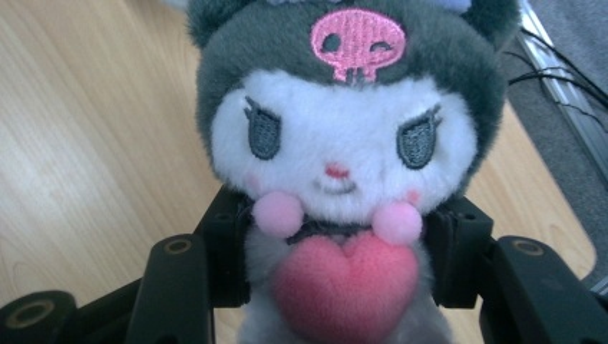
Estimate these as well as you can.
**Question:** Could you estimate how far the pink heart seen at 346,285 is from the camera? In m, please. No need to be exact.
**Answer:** 0.07 meters

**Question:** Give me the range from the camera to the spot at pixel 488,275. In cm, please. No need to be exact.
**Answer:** 7 centimeters

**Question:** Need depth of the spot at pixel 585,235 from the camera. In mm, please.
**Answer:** 341 millimeters

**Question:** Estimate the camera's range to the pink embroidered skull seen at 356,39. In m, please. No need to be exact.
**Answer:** 0.06 meters

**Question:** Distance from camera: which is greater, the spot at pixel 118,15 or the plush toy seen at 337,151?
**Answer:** The spot at pixel 118,15

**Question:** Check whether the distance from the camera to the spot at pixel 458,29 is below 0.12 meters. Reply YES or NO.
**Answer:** YES

